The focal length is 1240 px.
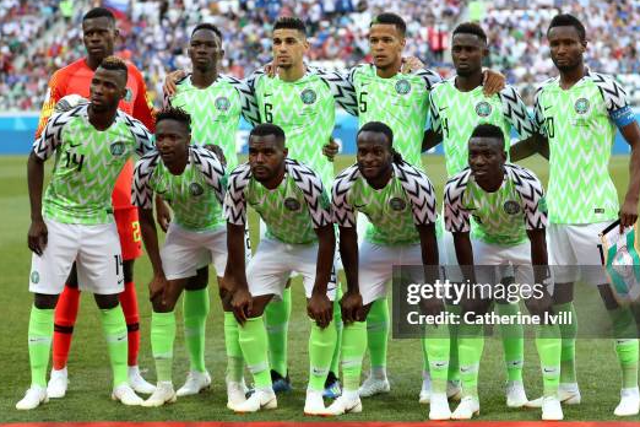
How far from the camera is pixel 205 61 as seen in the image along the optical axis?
843cm

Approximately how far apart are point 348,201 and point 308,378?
6.35ft

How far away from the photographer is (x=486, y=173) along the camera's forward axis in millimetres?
7181

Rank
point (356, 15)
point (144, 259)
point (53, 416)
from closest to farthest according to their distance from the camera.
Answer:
1. point (53, 416)
2. point (144, 259)
3. point (356, 15)

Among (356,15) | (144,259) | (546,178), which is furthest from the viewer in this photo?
(356,15)

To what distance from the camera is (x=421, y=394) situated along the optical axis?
26.4 ft

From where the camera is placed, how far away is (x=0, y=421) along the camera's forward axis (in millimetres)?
7288

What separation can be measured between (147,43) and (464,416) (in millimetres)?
34495

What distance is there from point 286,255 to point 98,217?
4.04 ft

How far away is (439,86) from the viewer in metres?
8.09

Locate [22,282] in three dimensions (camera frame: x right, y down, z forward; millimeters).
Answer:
(-3290, 767, 13729)

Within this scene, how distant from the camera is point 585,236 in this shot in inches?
296

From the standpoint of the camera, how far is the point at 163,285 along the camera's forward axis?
799 centimetres

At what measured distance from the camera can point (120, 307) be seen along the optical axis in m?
8.26

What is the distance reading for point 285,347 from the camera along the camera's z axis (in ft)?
27.7

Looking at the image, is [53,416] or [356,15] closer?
[53,416]

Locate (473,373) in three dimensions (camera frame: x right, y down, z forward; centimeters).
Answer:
(92, 96, 744)

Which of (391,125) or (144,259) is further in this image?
(144,259)

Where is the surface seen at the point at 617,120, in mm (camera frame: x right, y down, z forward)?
(1812, -564, 7550)

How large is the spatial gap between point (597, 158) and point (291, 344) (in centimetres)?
352

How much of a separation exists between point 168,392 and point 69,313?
41.7 inches

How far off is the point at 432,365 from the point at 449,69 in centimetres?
2919

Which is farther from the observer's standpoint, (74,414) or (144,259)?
(144,259)
